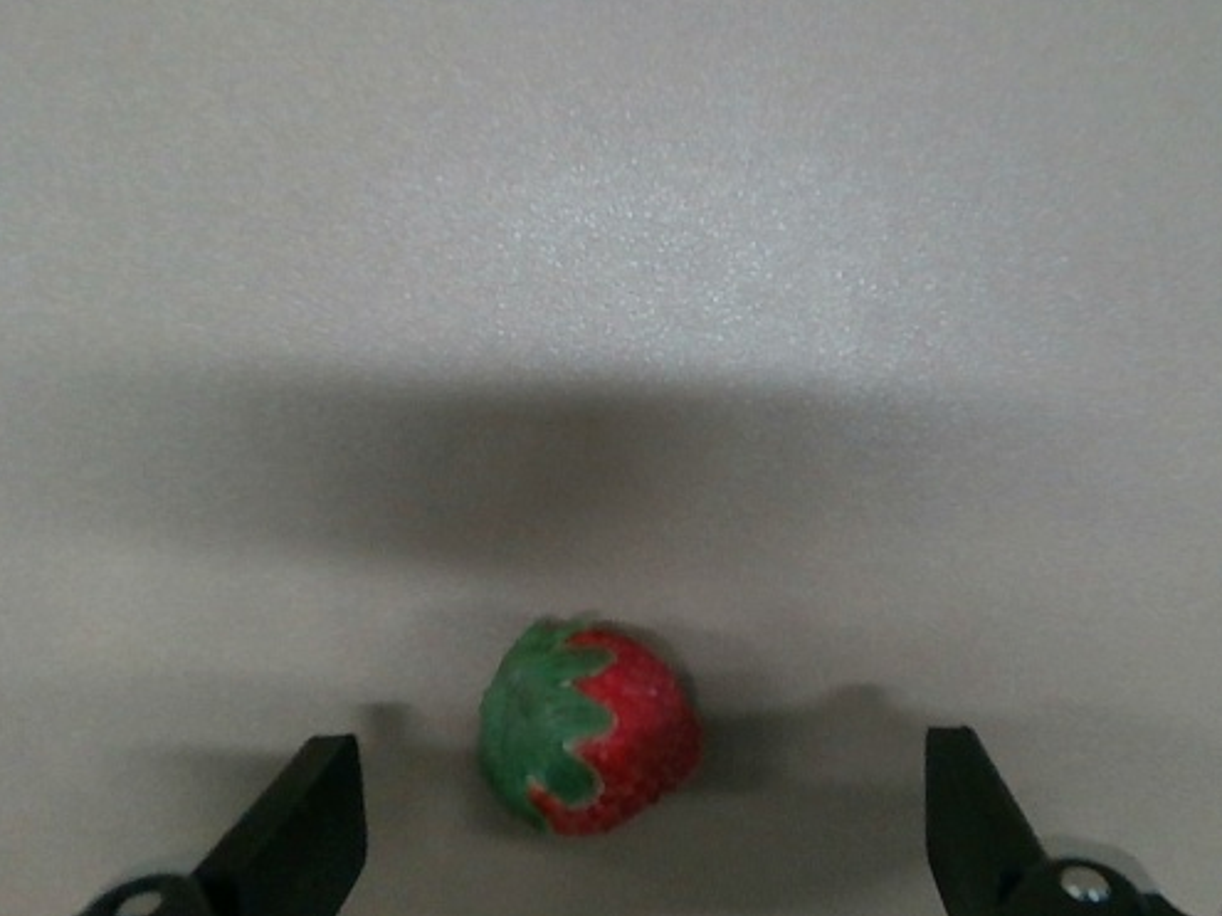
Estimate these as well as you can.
A gripper closing on the small red strawberry at column 591, row 732 needs an opening of about 3.2 centimeters.
Measured from the camera, the small red strawberry at column 591, row 732 is 13.9 centimeters away.
